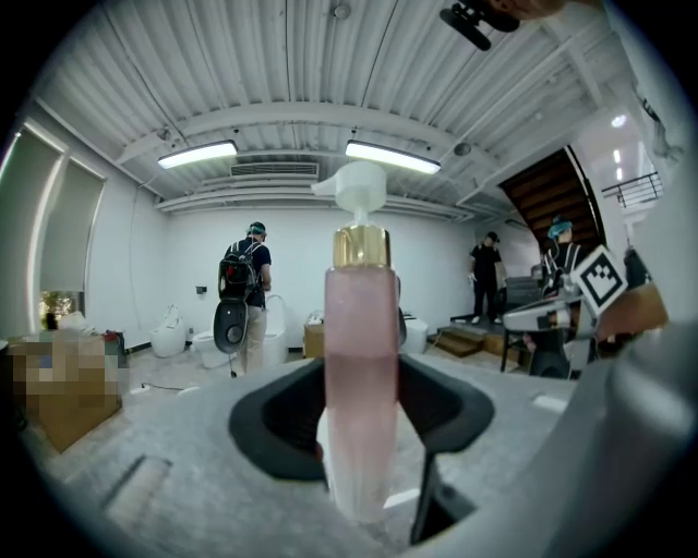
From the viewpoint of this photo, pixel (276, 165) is 174 cm away.
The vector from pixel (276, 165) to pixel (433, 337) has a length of 363 cm.
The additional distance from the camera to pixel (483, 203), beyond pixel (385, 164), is 46 cm.
